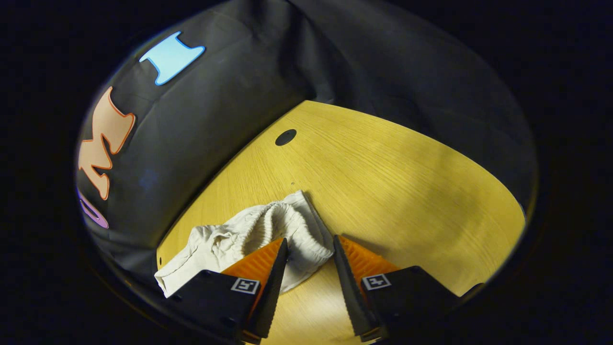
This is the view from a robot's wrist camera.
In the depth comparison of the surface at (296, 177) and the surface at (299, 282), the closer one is the surface at (299, 282).
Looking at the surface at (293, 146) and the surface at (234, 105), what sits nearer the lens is the surface at (293, 146).
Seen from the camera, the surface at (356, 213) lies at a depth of 15 centimetres.
